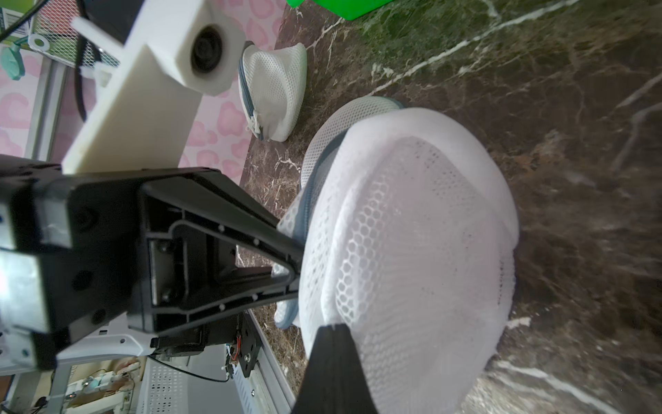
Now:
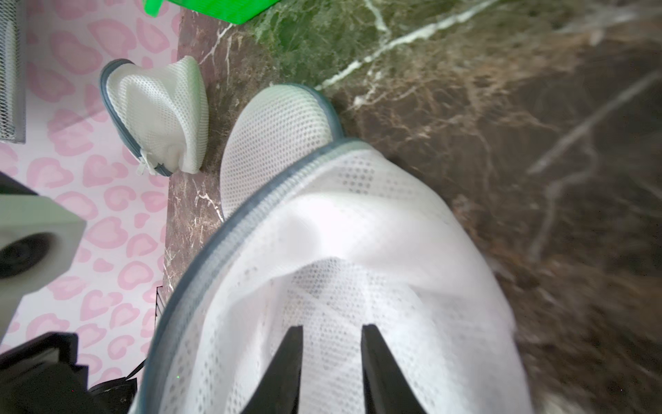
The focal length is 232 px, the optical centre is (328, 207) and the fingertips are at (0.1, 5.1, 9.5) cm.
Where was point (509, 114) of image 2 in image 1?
[604, 67]
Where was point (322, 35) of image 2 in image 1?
[433, 24]
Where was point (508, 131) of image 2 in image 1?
[602, 79]
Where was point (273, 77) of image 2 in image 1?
[378, 59]
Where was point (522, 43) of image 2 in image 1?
[622, 16]
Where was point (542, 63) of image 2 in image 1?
[637, 29]
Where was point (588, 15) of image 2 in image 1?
out of view
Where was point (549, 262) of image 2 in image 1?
[629, 169]
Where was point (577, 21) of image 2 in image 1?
out of view
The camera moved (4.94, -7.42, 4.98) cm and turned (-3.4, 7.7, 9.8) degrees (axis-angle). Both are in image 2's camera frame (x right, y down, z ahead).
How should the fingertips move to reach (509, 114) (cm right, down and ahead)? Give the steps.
Match in image 1: (604, 67)
Lens distortion: small
Without the rotation = (604, 67) rotated by (3.4, -7.7, -9.8) degrees = (523, 28)
Disparity in y = 28 - 114 = -86 px
Pixels from centre = 28 - 207 = -179 px
Depth = (focal length × move down - pixels from centre × move ahead) / disparity = (232 × (-7.42) - (-179) × 4.98) / (-86) = (-1721.44 - (-891.42)) / (-86) = -830.02 / (-86) = 9.7 cm
Right of the camera ≈ 7.5 cm
Down from the camera ≈ -3.6 cm
Offset = (right, down, depth) - fingertips = (7.5, -3.6, 9.7) - (0.1, 5.1, 9.5) = (7.4, -8.7, 0.2) cm
Would closing now pinch that exact spot? no
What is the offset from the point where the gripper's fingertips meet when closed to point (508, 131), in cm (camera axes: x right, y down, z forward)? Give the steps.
Match in image 1: (602, 79)
Lens distortion: small
Without the rotation = (602, 79) rotated by (3.4, -7.7, -9.8) degrees = (522, 40)
Disparity in y = 40 - 131 = -91 px
Pixels from centre = 40 - 207 = -167 px
Depth = (focal length × move down - pixels from centre × move ahead) / disparity = (232 × (-7.42) - (-167) × 4.98) / (-91) = (-1721.44 - (-831.66)) / (-91) = -889.78 / (-91) = 9.8 cm
Right of the camera ≈ 7.6 cm
Down from the camera ≈ -3.0 cm
Offset = (right, down, depth) - fingertips = (7.6, -3.0, 9.8) - (0.1, 5.1, 9.5) = (7.5, -8.1, 0.3) cm
Would closing now pinch that exact spot? no
